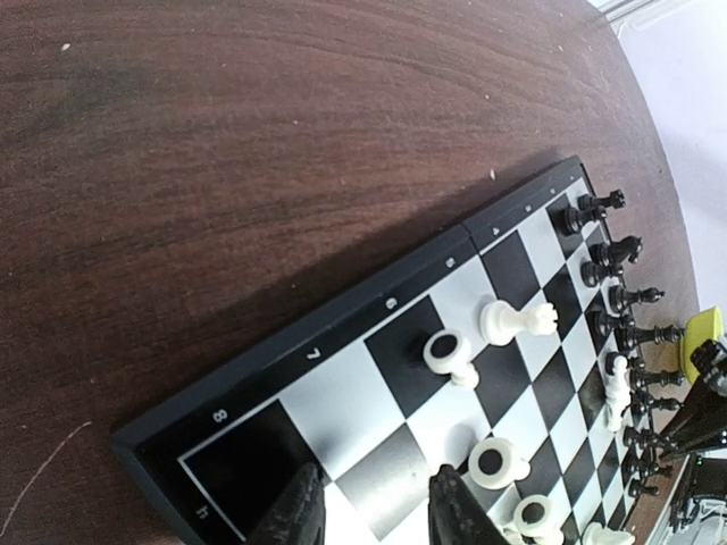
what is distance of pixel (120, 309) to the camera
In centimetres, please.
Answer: 9.4
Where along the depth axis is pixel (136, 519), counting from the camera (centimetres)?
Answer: 8.5
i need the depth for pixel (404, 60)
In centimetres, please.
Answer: 16.8
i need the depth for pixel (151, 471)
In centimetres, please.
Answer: 7.7
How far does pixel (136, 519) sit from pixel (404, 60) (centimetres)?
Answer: 21.7
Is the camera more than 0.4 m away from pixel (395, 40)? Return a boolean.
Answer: false
